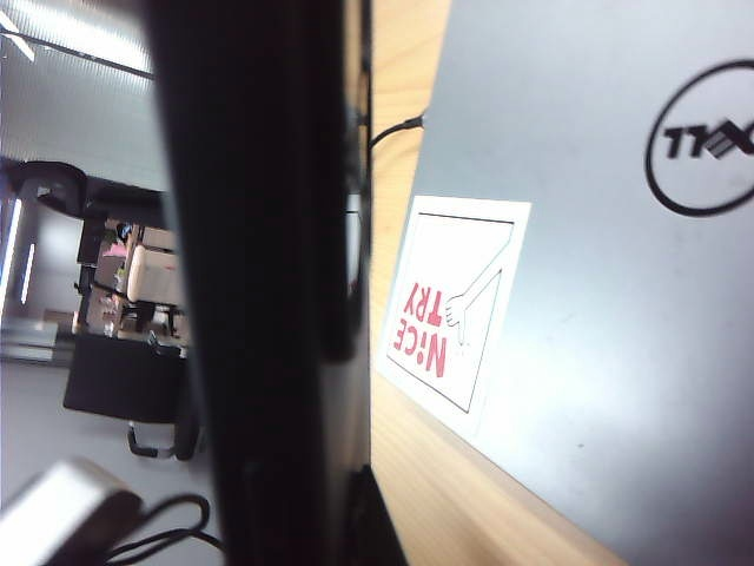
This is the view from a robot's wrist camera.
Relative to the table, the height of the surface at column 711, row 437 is 3 centimetres.
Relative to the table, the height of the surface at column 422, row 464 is 0 centimetres.
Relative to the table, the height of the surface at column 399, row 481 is 0 centimetres.
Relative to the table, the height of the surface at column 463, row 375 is 2 centimetres.
